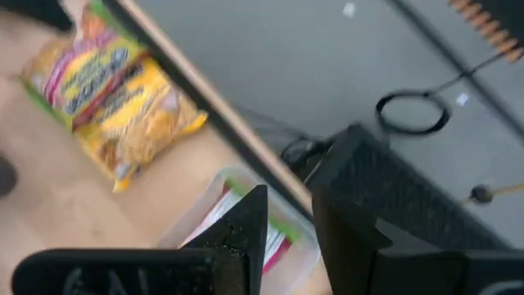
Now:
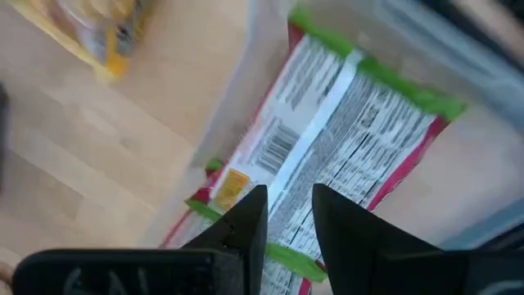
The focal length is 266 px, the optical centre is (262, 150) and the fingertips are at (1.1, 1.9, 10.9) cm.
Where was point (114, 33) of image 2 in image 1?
[135, 168]
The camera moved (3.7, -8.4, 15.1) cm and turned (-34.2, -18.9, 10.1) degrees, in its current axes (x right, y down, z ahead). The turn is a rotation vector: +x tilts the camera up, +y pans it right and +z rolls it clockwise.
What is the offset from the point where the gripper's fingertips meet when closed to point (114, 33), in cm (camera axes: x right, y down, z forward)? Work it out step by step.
Same point in image 1: (135, 168)
Lens distortion: small
Corrected for the turn = (135, 168) rotated by (34.2, 18.9, -10.1) degrees = (214, 17)
Disparity in x = 214 - 114 = 100 px
Pixels from centre = 214 - 262 = -48 px
Depth = (focal length * move right - pixels from centre * move ahead) / disparity = (266 * 3.7 - (-48) * 15.1) / 100 = (984.2 - (-724.8)) / 100 = 1709 / 100 = 17.1 cm
Right of the camera ≈ -9.7 cm
Down from the camera ≈ -7.6 cm
Offset = (right, down, depth) - fingertips = (-9.7, -7.6, 17.1) - (1.1, 1.9, 10.9) = (-10.8, -9.5, 6.2) cm
Between the fingers? no
